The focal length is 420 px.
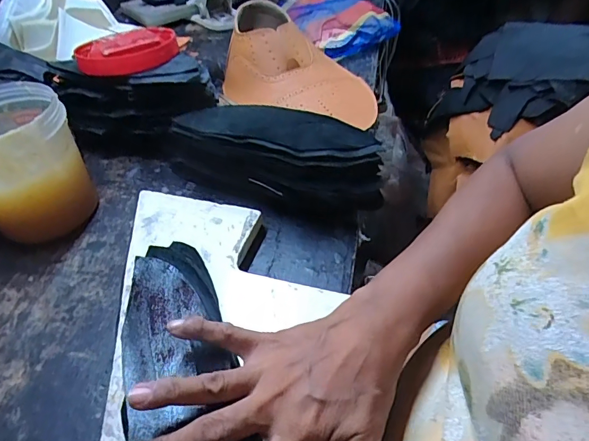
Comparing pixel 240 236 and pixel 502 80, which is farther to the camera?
pixel 502 80

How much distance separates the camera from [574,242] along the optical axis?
0.181m

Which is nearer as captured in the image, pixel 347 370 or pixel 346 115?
pixel 347 370

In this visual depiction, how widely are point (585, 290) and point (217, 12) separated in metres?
0.876

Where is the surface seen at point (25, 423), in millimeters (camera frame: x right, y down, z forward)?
(-201, 152, 307)

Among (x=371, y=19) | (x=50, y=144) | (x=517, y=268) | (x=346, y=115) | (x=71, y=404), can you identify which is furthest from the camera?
(x=371, y=19)

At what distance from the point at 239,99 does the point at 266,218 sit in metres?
0.259

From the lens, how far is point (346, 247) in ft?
1.363

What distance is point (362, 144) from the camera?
42.1 cm

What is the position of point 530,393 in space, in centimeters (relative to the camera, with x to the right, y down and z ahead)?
(9.4, 6.9, 17.0)

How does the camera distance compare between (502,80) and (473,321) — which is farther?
(502,80)

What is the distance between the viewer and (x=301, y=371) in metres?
0.255

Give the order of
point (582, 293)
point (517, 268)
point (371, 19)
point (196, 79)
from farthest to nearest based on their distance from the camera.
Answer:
point (371, 19)
point (196, 79)
point (517, 268)
point (582, 293)

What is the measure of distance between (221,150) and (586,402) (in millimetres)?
365

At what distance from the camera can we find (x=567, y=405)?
0.160 m

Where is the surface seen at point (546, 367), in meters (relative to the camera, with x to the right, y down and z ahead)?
(0.100, 0.058, 0.169)

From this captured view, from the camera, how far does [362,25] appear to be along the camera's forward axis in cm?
71.2

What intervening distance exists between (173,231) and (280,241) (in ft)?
0.351

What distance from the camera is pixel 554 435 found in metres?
0.159

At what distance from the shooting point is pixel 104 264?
417 millimetres

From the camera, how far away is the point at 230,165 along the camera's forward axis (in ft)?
1.464

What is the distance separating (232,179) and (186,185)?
70mm

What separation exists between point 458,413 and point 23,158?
0.403 metres
